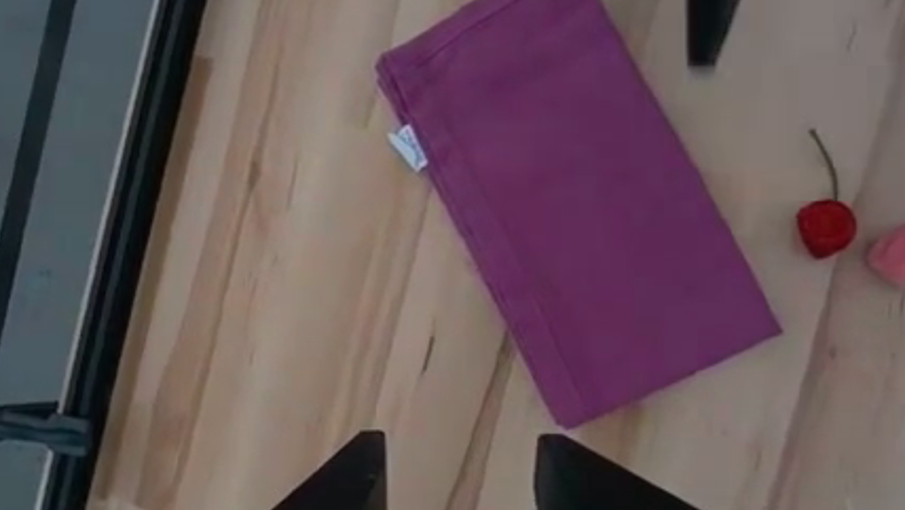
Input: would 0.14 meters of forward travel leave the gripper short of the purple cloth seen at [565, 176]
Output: yes
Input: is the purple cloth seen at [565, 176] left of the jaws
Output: no
